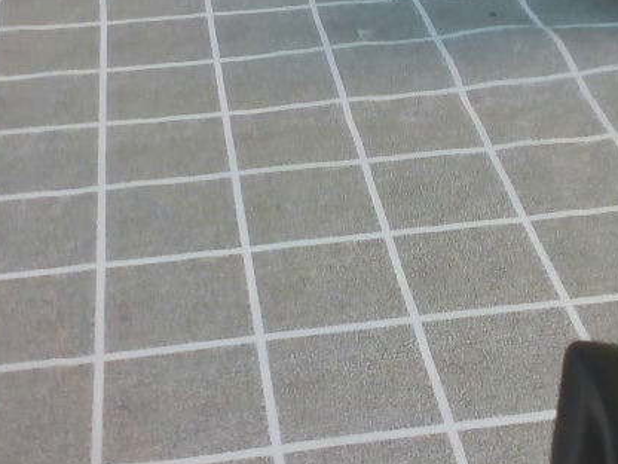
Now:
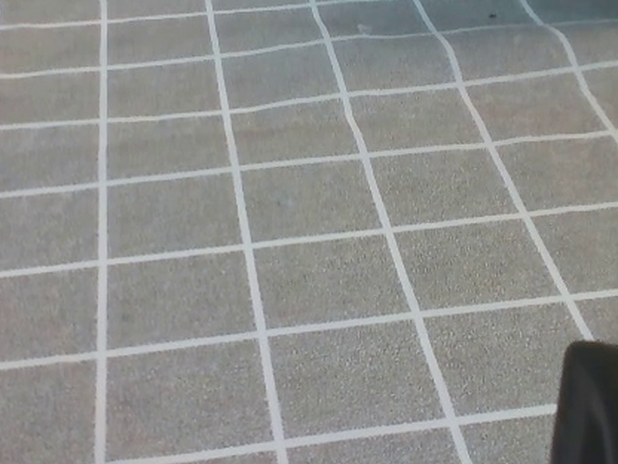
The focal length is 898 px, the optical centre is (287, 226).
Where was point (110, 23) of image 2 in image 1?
[110, 24]
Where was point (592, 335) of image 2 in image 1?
[591, 338]
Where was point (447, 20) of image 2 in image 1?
[448, 20]
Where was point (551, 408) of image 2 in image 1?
[550, 414]
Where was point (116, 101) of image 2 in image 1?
[116, 104]
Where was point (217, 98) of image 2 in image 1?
[217, 101]
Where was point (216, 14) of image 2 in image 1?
[215, 15]
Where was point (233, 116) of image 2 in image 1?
[233, 118]
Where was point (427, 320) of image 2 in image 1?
[425, 324]
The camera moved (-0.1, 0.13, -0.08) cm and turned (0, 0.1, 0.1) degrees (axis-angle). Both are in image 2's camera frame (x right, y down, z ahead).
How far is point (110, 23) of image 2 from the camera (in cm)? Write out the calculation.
In image 1: (110, 24)
Lens distortion: small
Without the rotation = (110, 24) rotated by (0, -0.1, -0.1) degrees = (108, 24)
Parallax in x = 108 − 110 = -2 px, too small to triangulate
Estimated depth ≈ 40.7 cm
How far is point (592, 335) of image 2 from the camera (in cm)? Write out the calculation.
In image 1: (591, 338)
Lens distortion: small
Without the rotation = (591, 338) rotated by (0, -0.1, -0.1) degrees = (589, 337)
Parallax in x = 589 − 592 = -3 px, too small to triangulate
Estimated depth ≈ 27.3 cm
